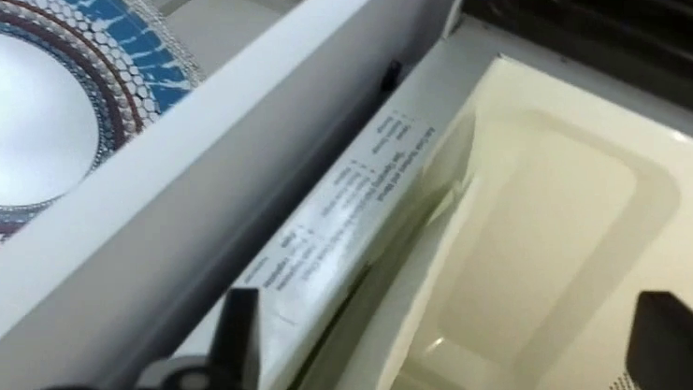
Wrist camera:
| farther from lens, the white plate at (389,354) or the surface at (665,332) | white plate at (389,354) |
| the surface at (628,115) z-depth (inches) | 13.2 |
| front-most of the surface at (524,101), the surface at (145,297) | surface at (145,297) |
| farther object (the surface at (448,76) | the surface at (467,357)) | surface at (467,357) |
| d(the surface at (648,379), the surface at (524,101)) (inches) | 8.8 |
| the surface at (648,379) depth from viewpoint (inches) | 6.0 |
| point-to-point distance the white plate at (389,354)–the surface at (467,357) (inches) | 11.1 |
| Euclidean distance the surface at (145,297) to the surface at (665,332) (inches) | 5.6 |
